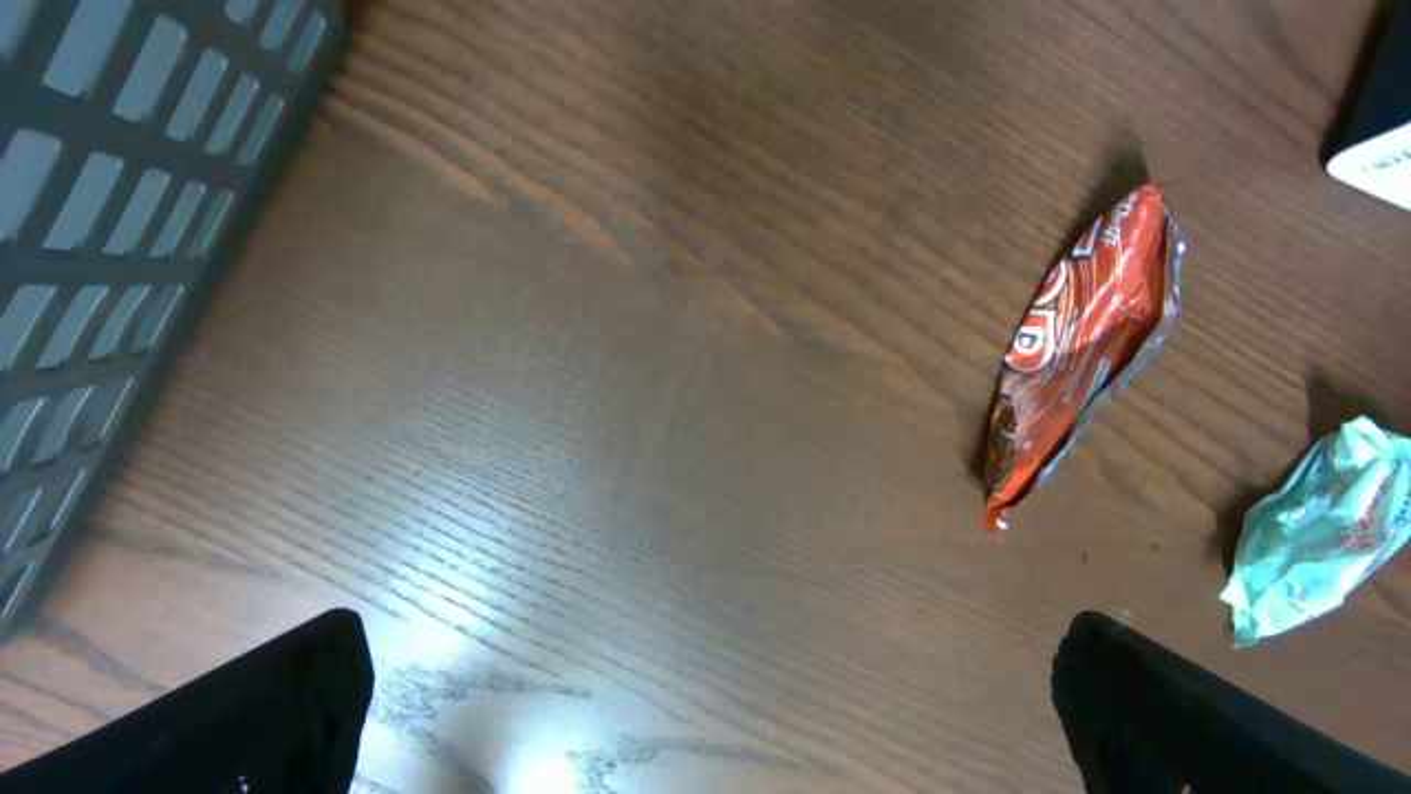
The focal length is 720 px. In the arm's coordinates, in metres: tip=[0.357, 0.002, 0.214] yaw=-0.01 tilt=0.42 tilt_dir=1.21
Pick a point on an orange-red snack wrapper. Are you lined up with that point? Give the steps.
Orange-red snack wrapper: at (1099, 318)
Spot straight below the gripper: (631, 442)
Gap right in the picture: about 0.203 m
Gap up in the picture: about 0.057 m
Picture right, in the arm's axes = (cos(yaw), sin(yaw)) = (cos(-0.01), sin(-0.01)) = (1.000, -0.010)
Picture up, in the arm's axes = (-sin(yaw), cos(yaw)) = (0.010, 1.000)
Move = gap right * picture right + gap up * picture up = 0.203 * (1.000, -0.010) + 0.057 * (0.010, 1.000) = (0.204, 0.055) m
New position = tip + move = (0.357, 0.002) + (0.204, 0.055) = (0.561, 0.057) m
Distance to move = sqrt(0.204^2 + 0.055^2) = 0.211 m
Lined up (within 0.02 m)? 0.211 >= 0.02, so no
